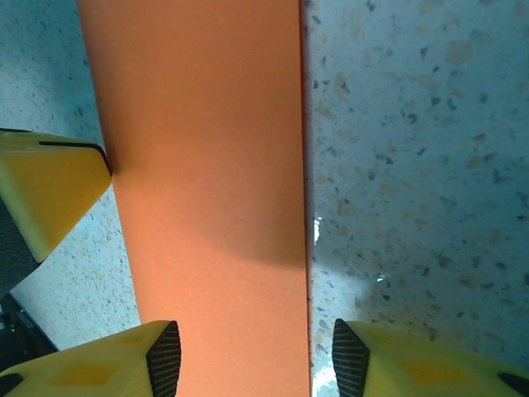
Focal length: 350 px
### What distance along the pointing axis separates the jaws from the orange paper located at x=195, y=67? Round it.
Ignoring sideways offset, the orange paper located at x=195, y=67 is ahead of the fingertips along the approach axis by 0.05 meters.

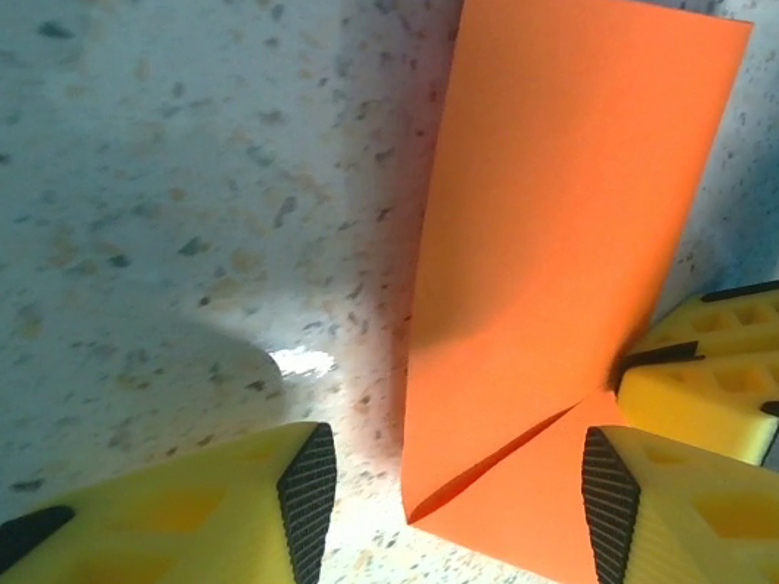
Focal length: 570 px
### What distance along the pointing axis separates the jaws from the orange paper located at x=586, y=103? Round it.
Ignoring sideways offset, the orange paper located at x=586, y=103 is ahead of the fingertips along the approach axis by 0.04 meters.

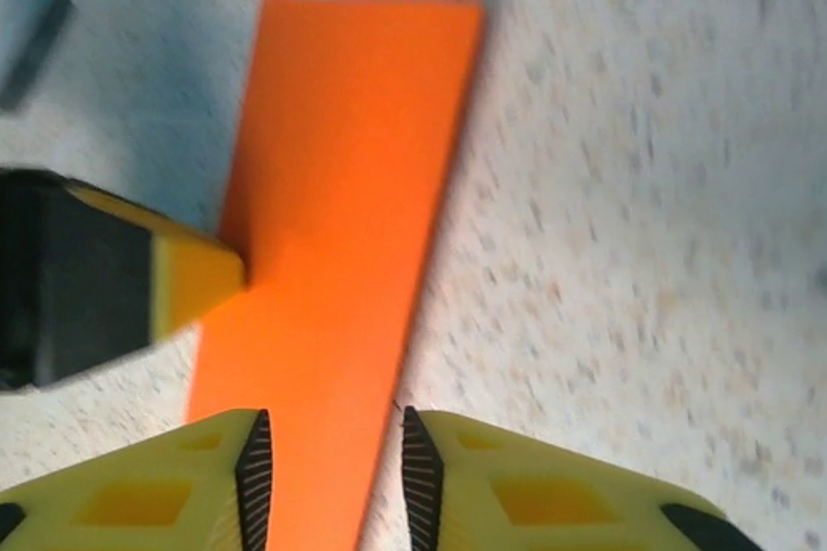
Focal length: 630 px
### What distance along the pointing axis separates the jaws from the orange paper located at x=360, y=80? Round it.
Ignoring sideways offset, the orange paper located at x=360, y=80 is ahead of the fingertips along the approach axis by 0.12 meters.

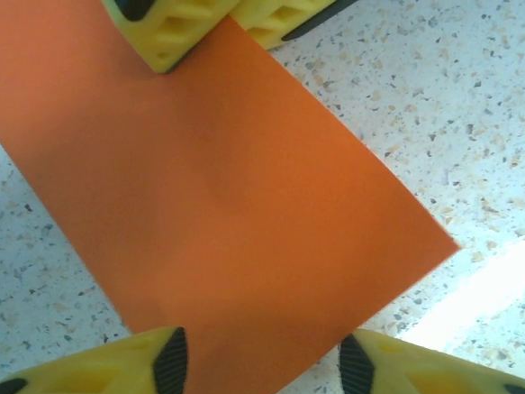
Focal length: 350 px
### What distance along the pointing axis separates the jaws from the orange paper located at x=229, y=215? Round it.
Ignoring sideways offset, the orange paper located at x=229, y=215 is ahead of the fingertips along the approach axis by 0.03 meters.

